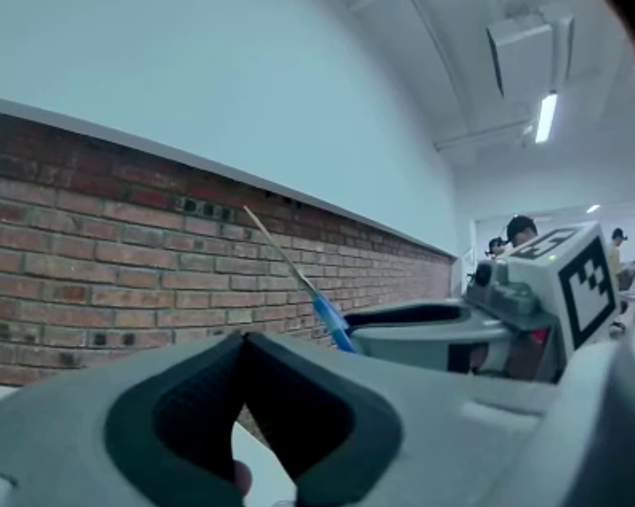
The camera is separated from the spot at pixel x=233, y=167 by 632 mm.
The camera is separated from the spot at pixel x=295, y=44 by 879 mm.
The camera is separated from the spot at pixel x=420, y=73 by 2337 mm.
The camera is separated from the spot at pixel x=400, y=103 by 2139 mm.
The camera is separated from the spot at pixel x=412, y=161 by 2250 mm.
